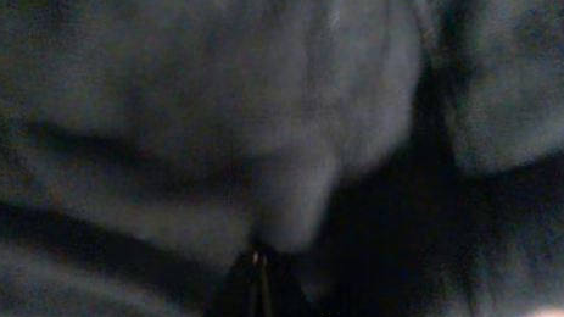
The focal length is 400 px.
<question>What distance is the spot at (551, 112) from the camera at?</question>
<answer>about 3.3 inches</answer>
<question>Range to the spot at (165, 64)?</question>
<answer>about 3.5 inches</answer>
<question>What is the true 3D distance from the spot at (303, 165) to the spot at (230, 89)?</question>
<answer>about 1.0 inches</answer>
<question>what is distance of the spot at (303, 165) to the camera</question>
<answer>about 3.7 inches</answer>
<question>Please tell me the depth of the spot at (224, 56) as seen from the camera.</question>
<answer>about 3.4 inches</answer>
